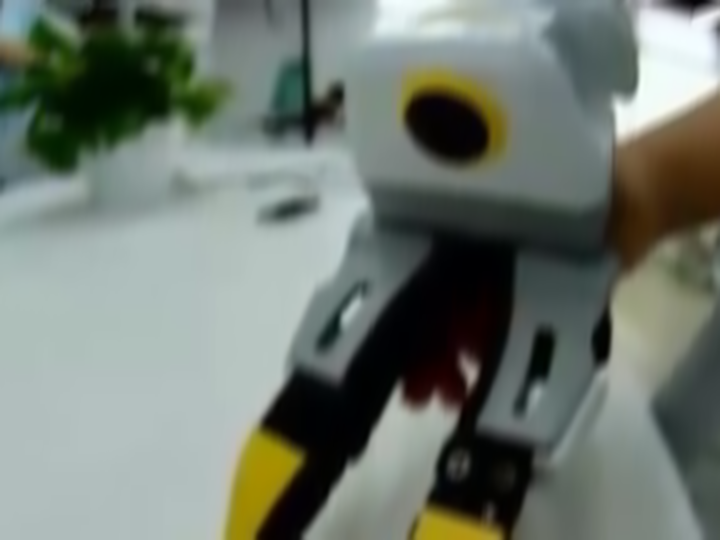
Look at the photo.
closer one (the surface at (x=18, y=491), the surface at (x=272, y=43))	surface at (x=18, y=491)
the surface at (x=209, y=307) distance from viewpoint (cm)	36.5
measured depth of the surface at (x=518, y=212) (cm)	14.5
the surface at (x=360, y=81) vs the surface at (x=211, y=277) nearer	surface at (x=360, y=81)
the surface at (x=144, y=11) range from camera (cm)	343.6
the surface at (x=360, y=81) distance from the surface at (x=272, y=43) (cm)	537.3
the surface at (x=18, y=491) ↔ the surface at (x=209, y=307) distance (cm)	20.9
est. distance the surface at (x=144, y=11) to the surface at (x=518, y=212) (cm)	413.4
